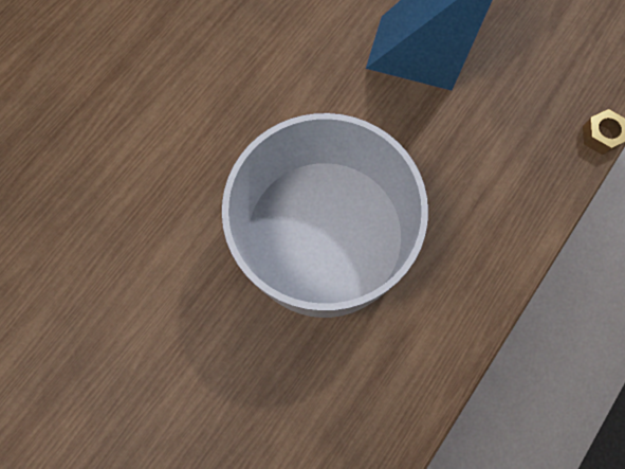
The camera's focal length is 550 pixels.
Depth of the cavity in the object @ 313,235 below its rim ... 6.2cm
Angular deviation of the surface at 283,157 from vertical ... 3 deg
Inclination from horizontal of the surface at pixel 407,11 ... 64 deg
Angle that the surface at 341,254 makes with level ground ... 0 deg
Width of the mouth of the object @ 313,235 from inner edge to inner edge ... 10.9cm
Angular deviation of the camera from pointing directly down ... 15 deg
